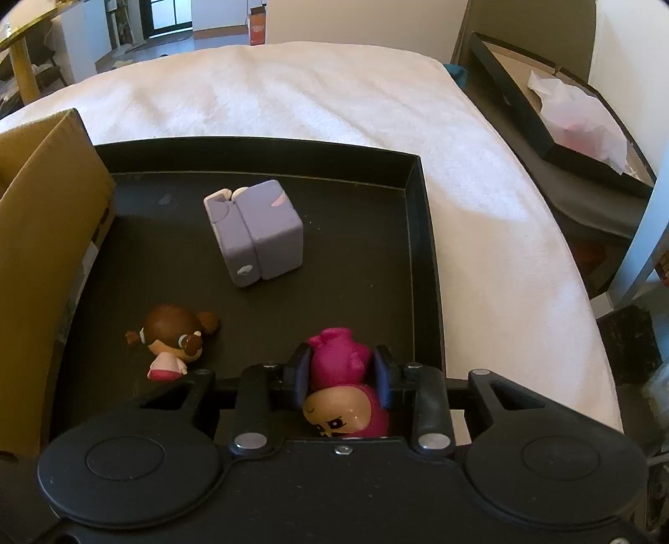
Say the depth of the spot at (300, 314).
1: 17.5 cm
2: 30.0 cm
3: 51.4 cm
1
From the camera, how far is the spot at (149, 239)?
1: 13.0 cm
2: 18.8 cm
2
If I'm looking through this camera, how far away is the shallow black tray at pixel (427, 234)?
1: 134.6 cm
2: 35.3 cm
3: 18.1 cm
4: 69.0 cm
3
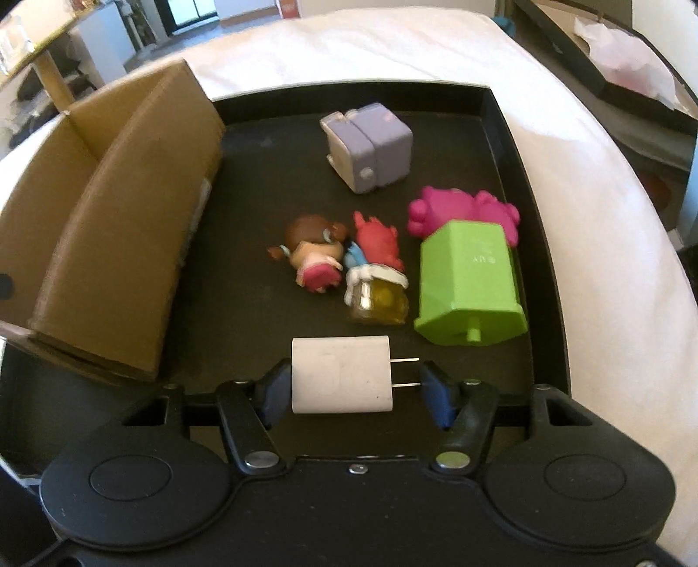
Say the depth of the lilac cube at pixel (371, 148).
1: 10.1 cm
2: 32.3 cm
3: 18.1 cm
3
From the camera, how far is the brown cardboard box at pixel (118, 244)?
1: 5.9 cm
2: 12.4 cm
2
If I'm looking through this camera, how far away is the black tray at pixel (502, 131)?
1: 20.6 cm
2: 9.8 cm
1
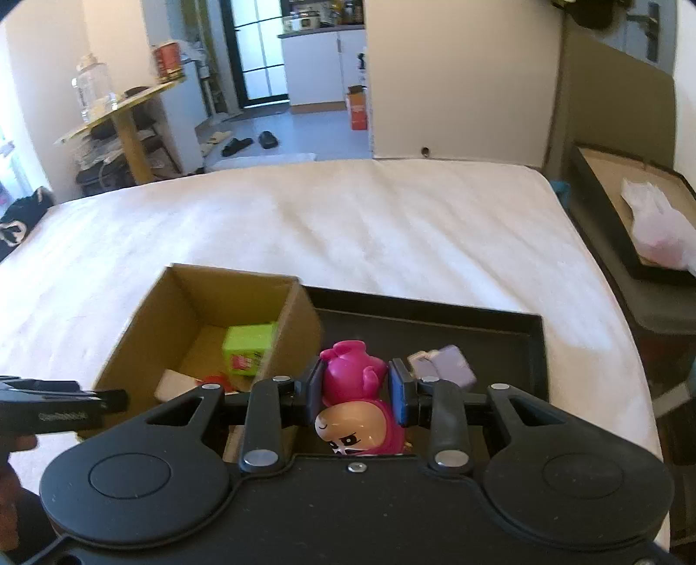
Say the depth of the lilac toy at pixel (448, 363).
1: 26.3 cm
2: 12.2 cm
3: 5.6 cm
1
From the camera, how far is the tray at pixel (435, 324)?
1: 33.9 cm
2: 74.1 cm
3: 162.2 cm
4: 355.0 cm
1
If I'm looking through this camera, how far away is the spot at (379, 92)?
1: 426.6 cm
2: 238.8 cm
3: 74.8 cm
4: 133.7 cm
4
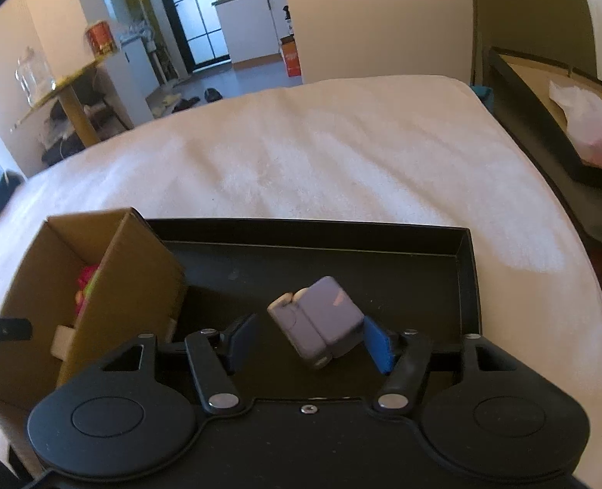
Say the depth of the black tray at pixel (467, 272).
1: 62.8 cm
2: 117.5 cm
3: 33.5 cm
4: 17.9 cm
4
From the camera, how far is the purple-and-cream blocky toy at pixel (320, 322)?
1: 16.1 cm
2: 7.9 cm
3: 5.5 cm
4: 11.3 cm
1
If I'm looking through this camera, how far away is the spot at (263, 49)?
1: 154.0 cm
2: 220.9 cm
2
